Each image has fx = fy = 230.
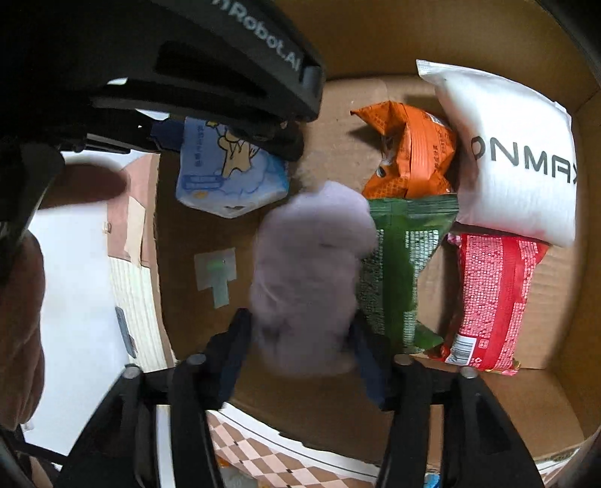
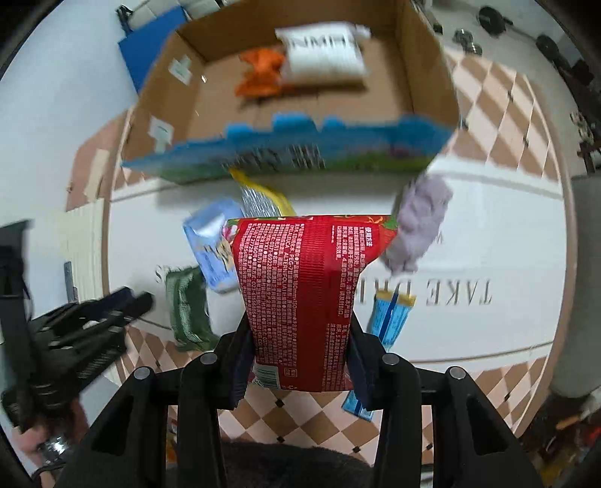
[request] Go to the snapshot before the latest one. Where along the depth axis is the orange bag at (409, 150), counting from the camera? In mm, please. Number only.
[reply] 95
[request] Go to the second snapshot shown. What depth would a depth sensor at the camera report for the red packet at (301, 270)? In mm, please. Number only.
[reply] 83
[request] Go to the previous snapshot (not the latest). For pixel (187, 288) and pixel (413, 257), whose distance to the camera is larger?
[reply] pixel (187, 288)
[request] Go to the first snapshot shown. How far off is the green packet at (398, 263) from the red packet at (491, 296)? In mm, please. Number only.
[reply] 73
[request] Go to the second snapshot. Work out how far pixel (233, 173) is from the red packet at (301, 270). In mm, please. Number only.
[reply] 197
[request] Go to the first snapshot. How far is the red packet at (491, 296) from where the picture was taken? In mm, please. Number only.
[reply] 98
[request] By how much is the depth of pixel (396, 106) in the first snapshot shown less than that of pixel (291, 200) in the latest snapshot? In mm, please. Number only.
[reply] 158
